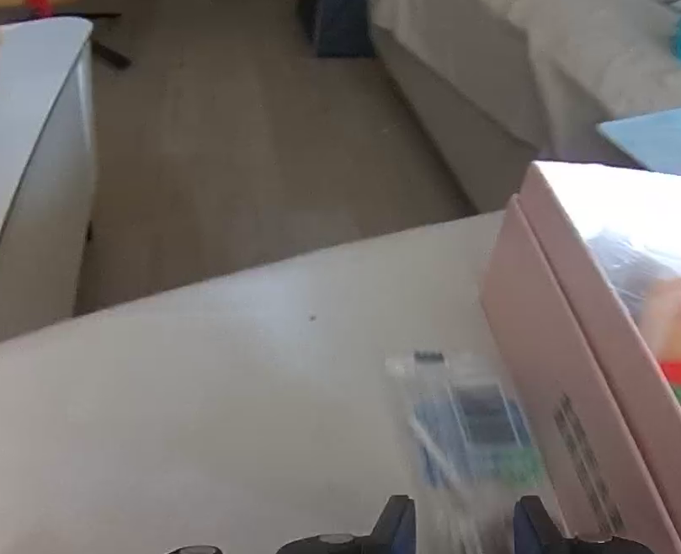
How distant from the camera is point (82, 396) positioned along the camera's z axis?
0.653 ft

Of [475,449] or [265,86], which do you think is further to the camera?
[265,86]

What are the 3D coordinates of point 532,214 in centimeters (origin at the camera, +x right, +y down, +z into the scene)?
(6.3, -2.2, 20.3)

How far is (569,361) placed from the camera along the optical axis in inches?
6.91

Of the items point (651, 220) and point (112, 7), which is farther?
point (112, 7)

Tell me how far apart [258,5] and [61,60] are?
1567mm

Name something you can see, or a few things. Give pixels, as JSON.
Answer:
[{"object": "clear wrapper", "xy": [472, 427]}]

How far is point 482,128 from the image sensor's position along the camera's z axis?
106.3 cm

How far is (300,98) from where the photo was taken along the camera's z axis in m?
1.561

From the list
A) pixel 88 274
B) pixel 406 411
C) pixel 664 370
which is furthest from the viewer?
pixel 88 274

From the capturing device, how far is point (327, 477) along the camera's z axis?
0.184m

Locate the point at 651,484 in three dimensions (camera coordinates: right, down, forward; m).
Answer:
(0.074, 0.049, 0.133)

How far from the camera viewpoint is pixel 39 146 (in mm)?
585

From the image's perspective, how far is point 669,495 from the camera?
0.412ft

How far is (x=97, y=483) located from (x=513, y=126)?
0.886 m

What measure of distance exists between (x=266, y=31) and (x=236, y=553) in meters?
1.964

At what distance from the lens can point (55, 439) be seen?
18.5cm

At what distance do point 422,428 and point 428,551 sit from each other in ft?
0.147
